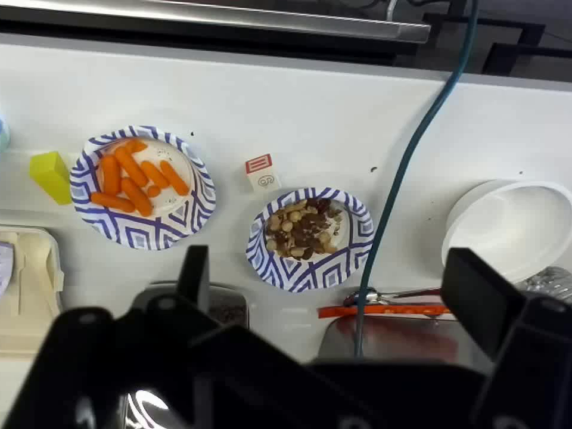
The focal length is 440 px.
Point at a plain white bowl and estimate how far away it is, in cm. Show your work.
Pixel: (516, 230)
Edges: (450, 213), (571, 242)
Size in pixels = √((571 - 450)² + (242 - 213)²) = 124 px
Real size ≈ 14.7 cm
Distance = focal length × real size / size in pixels = 440 × 14.7 / 124 = 52.2 cm
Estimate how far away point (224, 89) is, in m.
0.440
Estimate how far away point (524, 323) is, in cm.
10.3
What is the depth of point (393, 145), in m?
0.484
